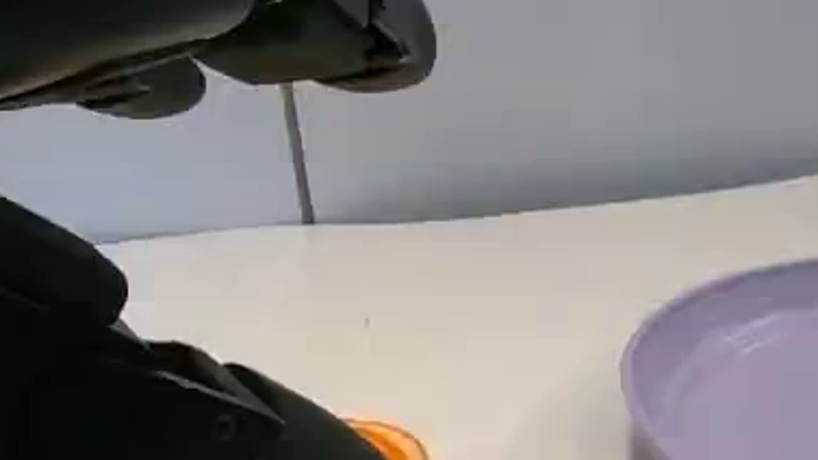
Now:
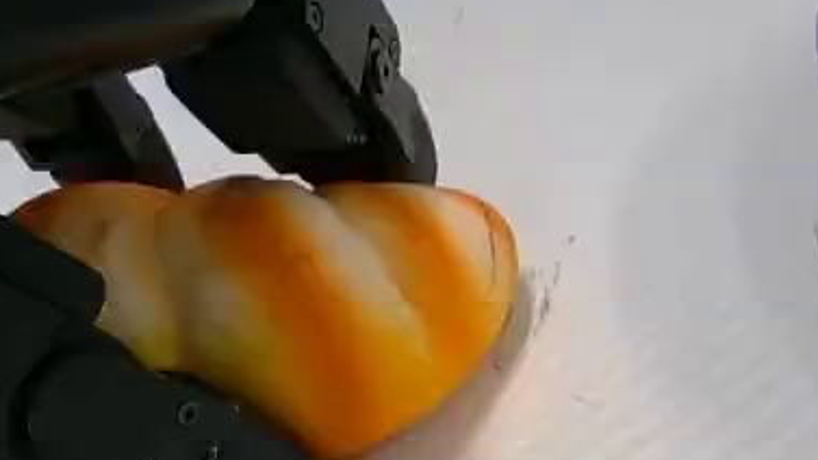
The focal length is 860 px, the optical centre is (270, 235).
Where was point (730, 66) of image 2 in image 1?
[562, 385]
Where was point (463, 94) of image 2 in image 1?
[382, 382]
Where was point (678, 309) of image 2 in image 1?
out of view
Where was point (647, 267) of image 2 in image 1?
out of view
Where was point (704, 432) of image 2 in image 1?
out of view
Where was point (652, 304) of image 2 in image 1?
out of view
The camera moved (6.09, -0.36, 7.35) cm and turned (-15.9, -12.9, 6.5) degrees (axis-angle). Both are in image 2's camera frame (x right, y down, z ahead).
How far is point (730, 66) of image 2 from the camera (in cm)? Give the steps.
In image 1: (562, 385)
Lens distortion: small
With the camera's turn undone = (562, 385) rotated by (15.9, 12.9, -6.5) degrees = (802, 98)
Disparity in x = 802 - 730 = 72 px
Pixels from centre = 802 - 270 = 532 px
Depth = (focal length * move right - pixels from centre * move ahead) / disparity = (860 * 6.09 - 532 * 7.35) / 72 = (5237.4 - 3910.2) / 72 = 1327.2 / 72 = 18.4 cm
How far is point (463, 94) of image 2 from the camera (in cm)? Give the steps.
In image 1: (382, 382)
Lens distortion: small
With the camera's turn undone = (382, 382) rotated by (15.9, 12.9, -6.5) degrees = (591, 117)
Disparity in x = 591 - 463 = 128 px
Pixels from centre = 591 - 270 = 321 px
Depth = (focal length * move right - pixels from centre * move ahead) / disparity = (860 * 6.09 - 321 * 7.35) / 128 = (5237.4 - 2359.35) / 128 = 2878.05 / 128 = 22.5 cm
